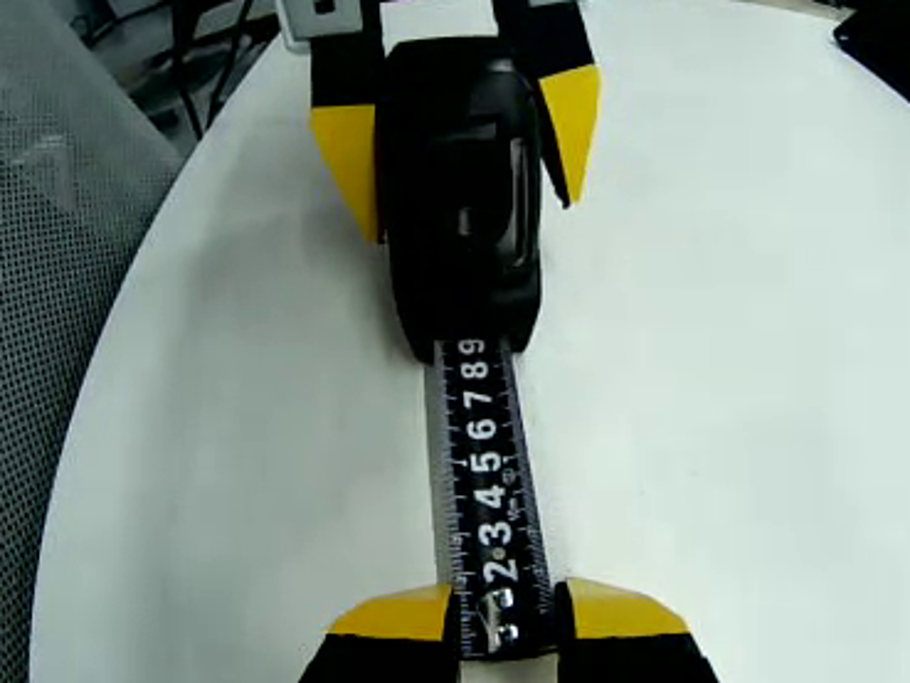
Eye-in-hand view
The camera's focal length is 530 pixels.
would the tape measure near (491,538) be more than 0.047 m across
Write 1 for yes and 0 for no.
0
